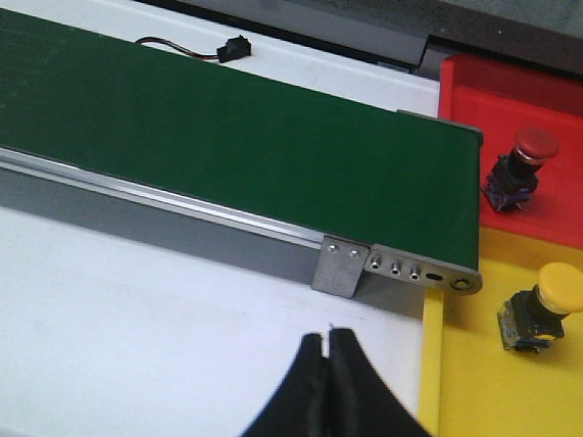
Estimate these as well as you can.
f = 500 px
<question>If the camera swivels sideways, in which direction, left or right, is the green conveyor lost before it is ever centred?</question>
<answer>right</answer>
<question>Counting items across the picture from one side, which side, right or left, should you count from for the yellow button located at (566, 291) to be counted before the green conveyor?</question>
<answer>right</answer>
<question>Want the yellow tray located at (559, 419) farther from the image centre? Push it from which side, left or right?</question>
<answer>left</answer>
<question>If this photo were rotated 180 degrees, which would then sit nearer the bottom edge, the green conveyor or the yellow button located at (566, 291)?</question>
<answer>the green conveyor</answer>
